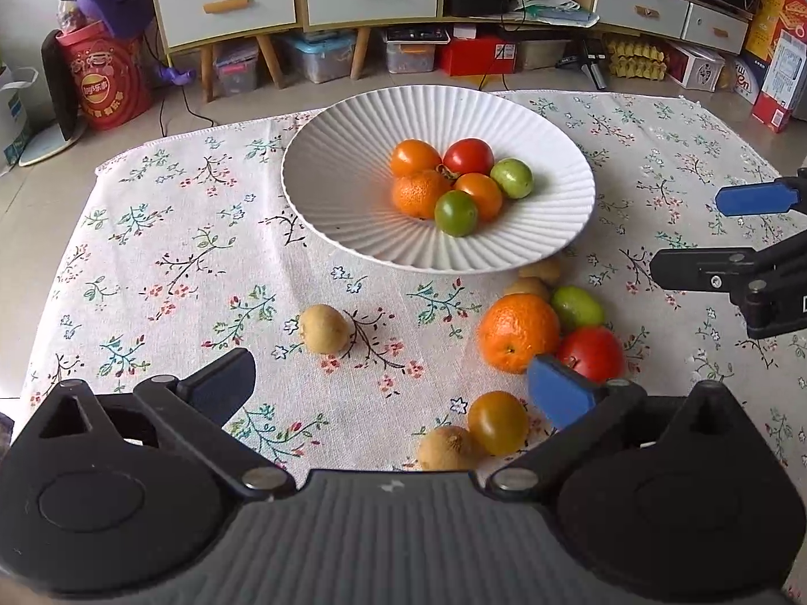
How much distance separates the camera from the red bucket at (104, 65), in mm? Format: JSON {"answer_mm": 921}
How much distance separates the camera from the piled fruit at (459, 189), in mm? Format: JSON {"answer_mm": 269}
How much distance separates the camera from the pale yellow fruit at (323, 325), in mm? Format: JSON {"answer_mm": 213}
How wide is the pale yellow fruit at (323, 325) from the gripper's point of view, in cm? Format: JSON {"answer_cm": 2.5}
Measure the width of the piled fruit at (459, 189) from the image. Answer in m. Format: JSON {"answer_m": 0.092}
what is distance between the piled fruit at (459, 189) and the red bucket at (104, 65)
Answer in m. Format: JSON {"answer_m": 1.193}
